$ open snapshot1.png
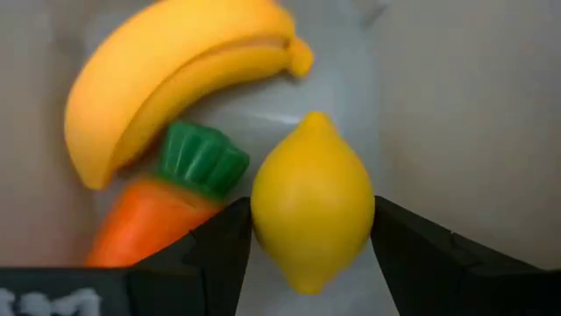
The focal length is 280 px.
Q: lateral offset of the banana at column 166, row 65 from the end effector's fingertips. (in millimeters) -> For the banana at column 166, row 65: 47 mm to the left.
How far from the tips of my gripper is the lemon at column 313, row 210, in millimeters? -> My estimate: 29 mm.
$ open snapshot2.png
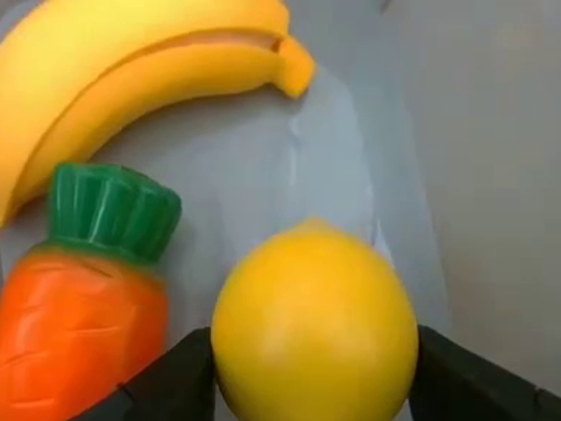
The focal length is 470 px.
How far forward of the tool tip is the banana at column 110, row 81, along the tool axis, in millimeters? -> Looks like 23 mm.
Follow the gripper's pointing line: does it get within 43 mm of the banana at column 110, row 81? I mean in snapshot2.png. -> no
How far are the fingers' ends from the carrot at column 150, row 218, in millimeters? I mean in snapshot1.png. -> That's about 56 mm.
